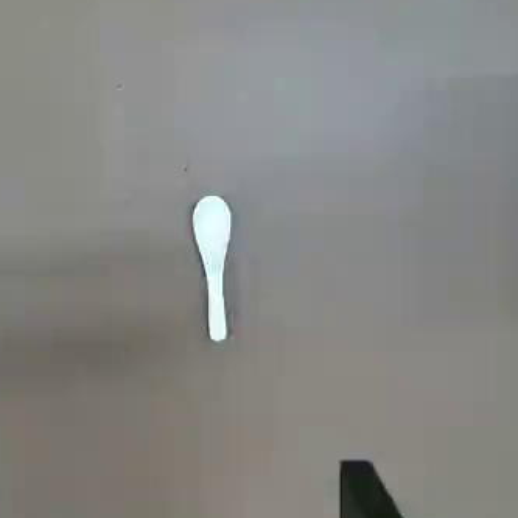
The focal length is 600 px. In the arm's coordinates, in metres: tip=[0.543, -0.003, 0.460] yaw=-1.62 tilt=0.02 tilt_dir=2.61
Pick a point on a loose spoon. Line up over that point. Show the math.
Loose spoon: pixel (213, 266)
Going straight down, the gripper lands at: (198, 249)
Offset right in the image ≈ 0.016 m
Offset up in the image ≈ -0.016 m
Image right, in the arm's axes = (cos(yaw), sin(yaw)) = (cos(-1.62), sin(-1.62)) = (-0.049, -0.999)
Image up, in the arm's axes = (-sin(yaw), cos(yaw)) = (0.999, -0.049)
Move = offset right × image right + offset up × image up = 0.016 × (-0.049, -0.999) + (-0.016) × (0.999, -0.049) = (-0.017, -0.015) m
New position = tip + move = (0.543, -0.003) + (-0.017, -0.015) = (0.526, -0.018) m
Length of the move = √((-0.017)² + (-0.015)²) = 0.023 m
Lined up before the move (within 0.02 m)? 0.023 ≥ 0.02, so no
